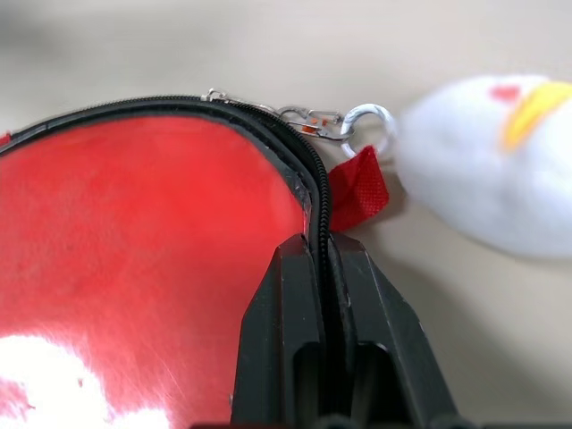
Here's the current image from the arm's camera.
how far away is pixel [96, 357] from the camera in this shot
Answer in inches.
4 inches

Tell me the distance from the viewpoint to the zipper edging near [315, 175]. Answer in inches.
4 inches

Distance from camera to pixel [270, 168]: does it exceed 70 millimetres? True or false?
true

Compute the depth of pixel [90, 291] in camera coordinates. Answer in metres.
0.11 metres

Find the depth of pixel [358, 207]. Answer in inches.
4 inches

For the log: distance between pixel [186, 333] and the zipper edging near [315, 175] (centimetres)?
6 centimetres

